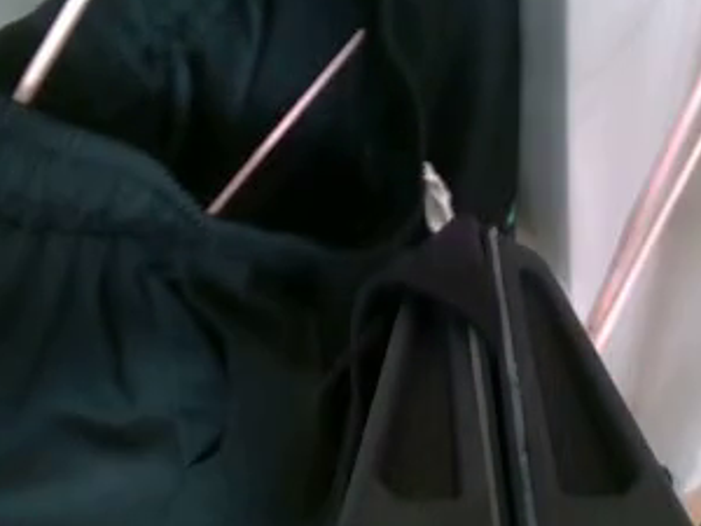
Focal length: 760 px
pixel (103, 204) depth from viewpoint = 29.7 centimeters.
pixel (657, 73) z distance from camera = 55.9 centimeters.
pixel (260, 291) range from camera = 35.5 centimeters.
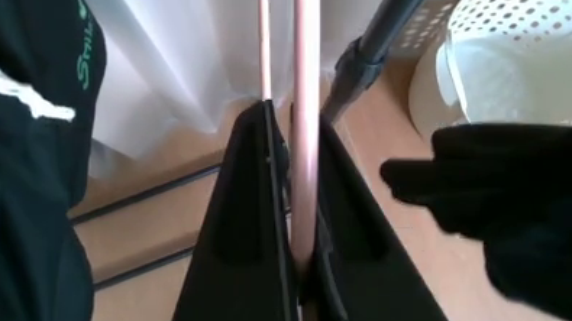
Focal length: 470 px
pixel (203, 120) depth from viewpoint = 102.3 centimeters.
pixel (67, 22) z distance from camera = 40.9 centimeters.
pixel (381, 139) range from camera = 121.5 centimeters.
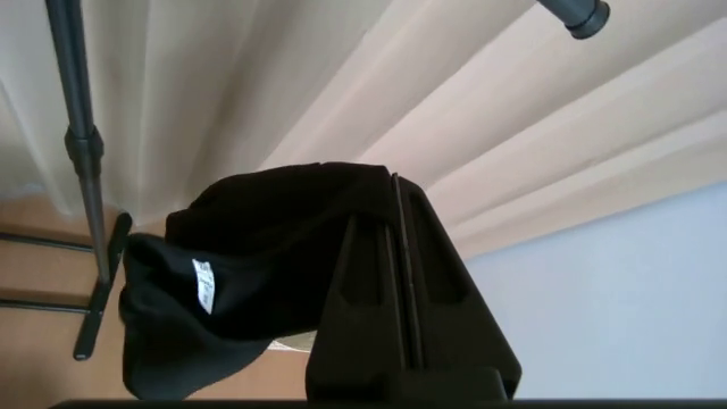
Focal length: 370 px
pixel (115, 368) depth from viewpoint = 100.1 centimeters.
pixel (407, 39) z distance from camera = 50.6 centimeters.
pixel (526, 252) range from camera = 104.8 centimeters.
